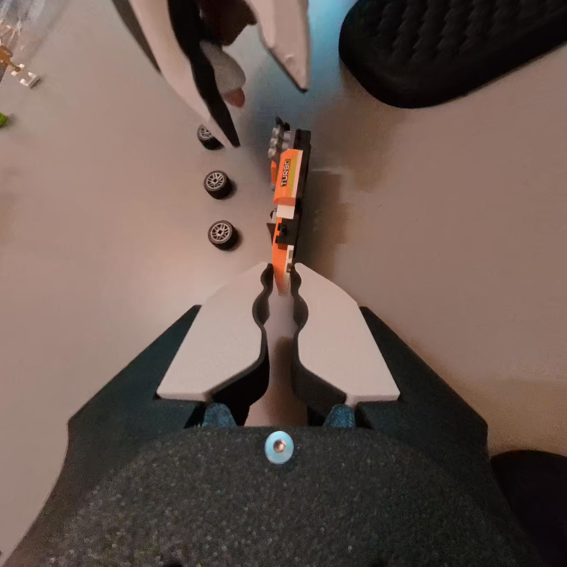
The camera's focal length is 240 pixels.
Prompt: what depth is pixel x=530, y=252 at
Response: Estimated at 14.9cm.

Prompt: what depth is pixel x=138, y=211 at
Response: Estimated at 20.6cm.

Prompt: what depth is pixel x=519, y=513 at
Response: Estimated at 10.7cm.

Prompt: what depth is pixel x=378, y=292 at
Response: Estimated at 15.8cm.

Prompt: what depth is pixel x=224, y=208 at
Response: Estimated at 19.3cm.

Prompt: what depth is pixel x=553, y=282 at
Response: Estimated at 14.3cm.

